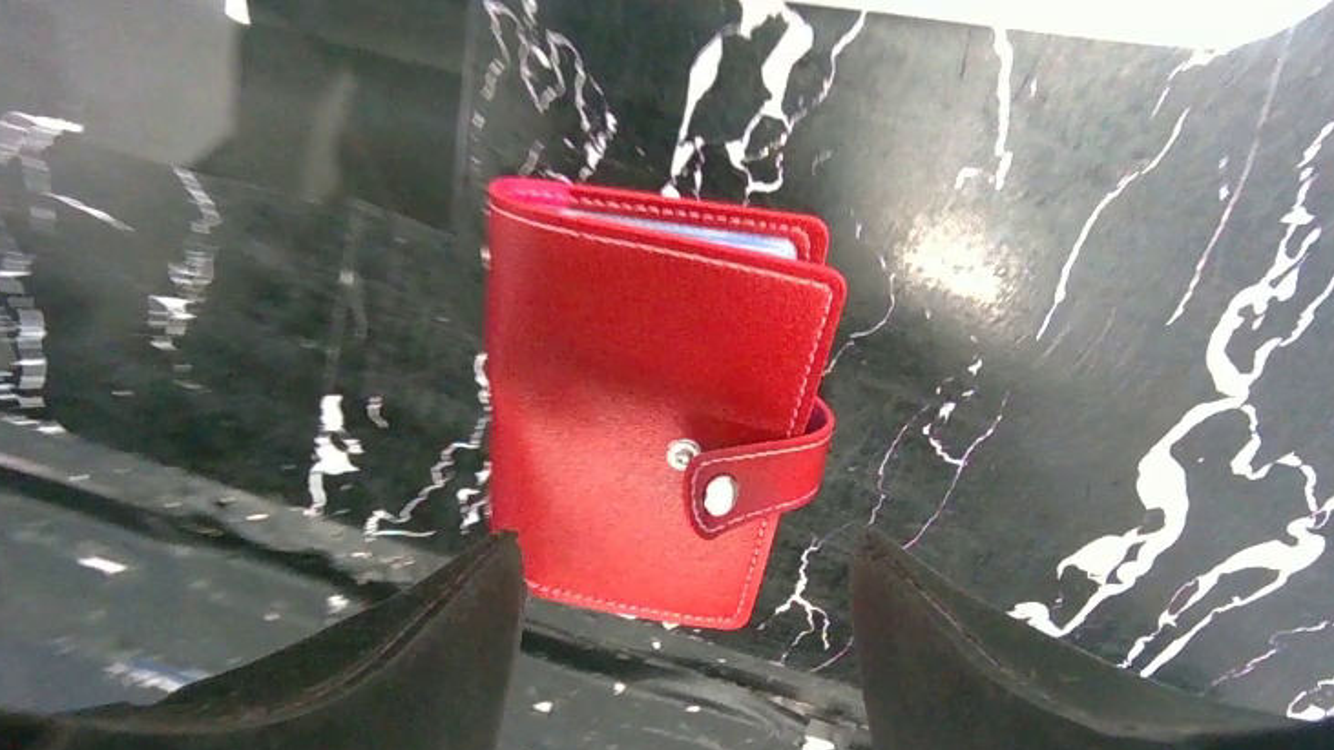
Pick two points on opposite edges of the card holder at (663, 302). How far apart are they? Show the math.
Real size ≈ 8.2 cm
Edges: (492, 392), (832, 421)
Size in the image = √((832 − 492)² + (421 − 392)²) = 341 px
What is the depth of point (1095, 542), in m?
0.221
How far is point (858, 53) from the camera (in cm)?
15.7
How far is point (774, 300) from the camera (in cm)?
16.5
